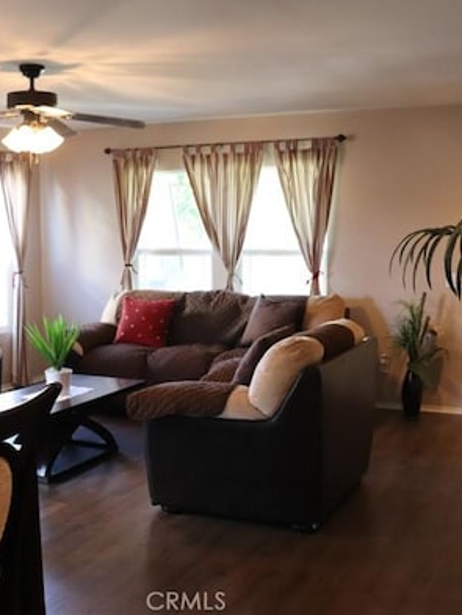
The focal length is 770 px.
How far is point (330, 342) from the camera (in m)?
3.873
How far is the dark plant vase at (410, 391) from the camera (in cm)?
585.9
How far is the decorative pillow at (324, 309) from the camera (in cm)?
582.0
